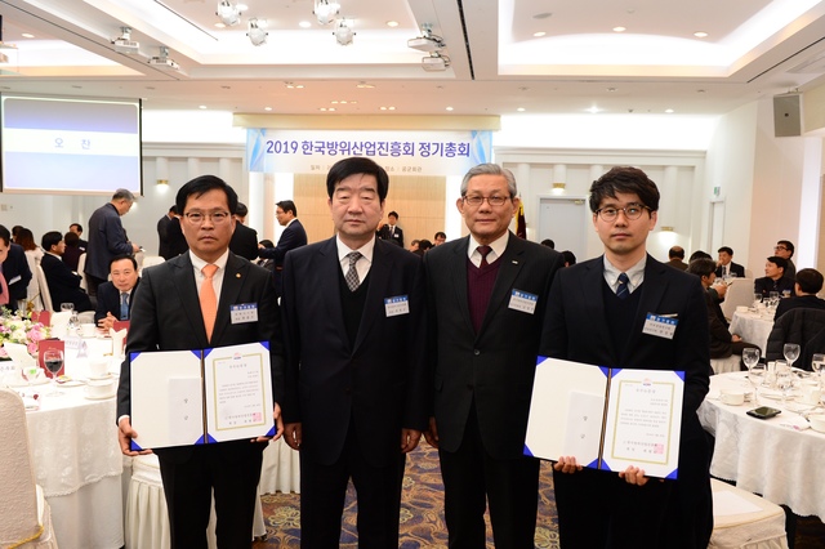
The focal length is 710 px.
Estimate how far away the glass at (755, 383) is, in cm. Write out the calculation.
Endpoints: (753, 363), (758, 403)
Physical span ≈ 16.7 cm
Span in the image = √((758 − 753)² + (403 − 363)²) = 40 px
Distance from the camera = focal length × physical span / span in the image = 710 × 16.7 / 40 = 296.4 cm
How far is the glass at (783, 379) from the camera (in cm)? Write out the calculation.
Endpoints: (780, 360), (784, 405)
Physical span ≈ 20.1 cm
Span in the image = √((784 − 780)² + (405 − 360)²) = 45 px
Distance from the camera = focal length × physical span / span in the image = 710 × 20.1 / 45 = 317.1 cm
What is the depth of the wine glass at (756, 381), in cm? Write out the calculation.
Endpoints: (758, 363), (752, 402)
Physical span ≈ 17.0 cm
Span in the image = √((758 − 752)² + (402 − 363)²) = 39 px
Distance from the camera = focal length × physical span / span in the image = 710 × 17.0 / 39 = 309.5 cm
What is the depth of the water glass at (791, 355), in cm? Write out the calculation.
Endpoints: (791, 343), (791, 367)
Physical span ≈ 12.0 cm
Span in the image = 367 − 343 = 24 px
Distance from the camera = focal length × physical span / span in the image = 710 × 12.0 / 24 = 355.0 cm
